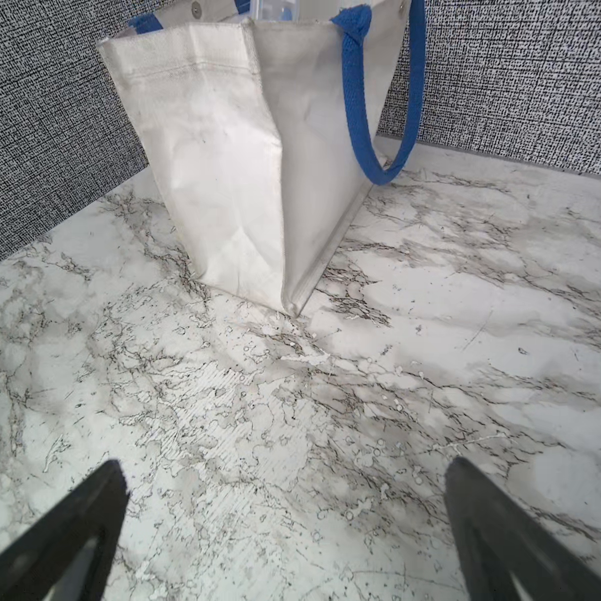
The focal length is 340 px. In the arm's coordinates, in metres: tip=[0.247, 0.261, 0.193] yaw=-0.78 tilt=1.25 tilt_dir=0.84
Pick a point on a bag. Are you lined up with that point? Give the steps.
Bag: at (231, 156)
Spot straight below the gripper: (331, 579)
Error right in the picture ≈ -0.050 m
Error up in the picture ≈ 0.251 m
Picture right, in the arm's axes = (cos(yaw), sin(yaw)) = (cos(-0.78), sin(-0.78)) = (0.711, -0.703)
Picture up, in the arm's axes = (-sin(yaw), cos(yaw)) = (0.703, 0.711)
Move = error right × picture right + error up × picture up = -0.050 × (0.711, -0.703) + 0.251 × (0.703, 0.711) = (0.141, 0.214) m
New position = tip + move = (0.247, 0.261) + (0.141, 0.214) = (0.388, 0.475) m
Distance to move = √(0.141² + 0.214²) = 0.256 m
Lined up (within 0.02 m)? 0.256 ≥ 0.02, so no
